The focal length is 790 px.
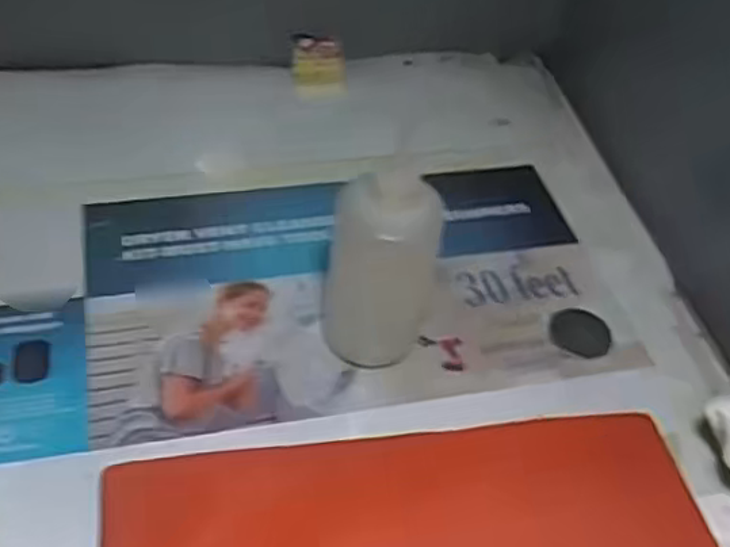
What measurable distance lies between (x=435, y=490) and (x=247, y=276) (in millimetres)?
250

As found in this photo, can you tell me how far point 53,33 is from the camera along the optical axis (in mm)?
1394

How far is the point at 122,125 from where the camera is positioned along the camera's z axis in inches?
34.69

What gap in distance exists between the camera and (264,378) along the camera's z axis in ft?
1.922

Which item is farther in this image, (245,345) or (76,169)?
(76,169)

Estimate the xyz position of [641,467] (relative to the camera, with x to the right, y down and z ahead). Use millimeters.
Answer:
(189, 133, 551)

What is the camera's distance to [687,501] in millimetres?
539

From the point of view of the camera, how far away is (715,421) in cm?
54.0

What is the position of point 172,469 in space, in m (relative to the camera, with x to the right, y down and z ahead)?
(-0.126, 0.128, 0.512)

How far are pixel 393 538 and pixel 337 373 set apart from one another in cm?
13.9

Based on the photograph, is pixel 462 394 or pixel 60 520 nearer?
pixel 60 520

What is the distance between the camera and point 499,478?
0.530m

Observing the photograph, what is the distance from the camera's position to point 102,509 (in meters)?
0.495

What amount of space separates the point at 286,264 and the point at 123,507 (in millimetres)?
257

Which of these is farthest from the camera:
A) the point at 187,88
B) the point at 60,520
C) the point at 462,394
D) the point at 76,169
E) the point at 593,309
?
the point at 187,88

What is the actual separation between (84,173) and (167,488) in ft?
1.499

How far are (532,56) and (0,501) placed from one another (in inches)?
29.44

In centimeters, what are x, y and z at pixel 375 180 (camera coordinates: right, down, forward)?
(0.7, -6.0, 51.3)

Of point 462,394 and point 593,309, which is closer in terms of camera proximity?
point 462,394

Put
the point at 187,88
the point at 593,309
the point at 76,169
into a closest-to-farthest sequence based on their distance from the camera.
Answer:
the point at 593,309 < the point at 76,169 < the point at 187,88

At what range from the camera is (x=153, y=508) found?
1.614 ft

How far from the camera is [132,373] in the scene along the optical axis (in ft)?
1.892

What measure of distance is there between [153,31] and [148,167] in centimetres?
70.2
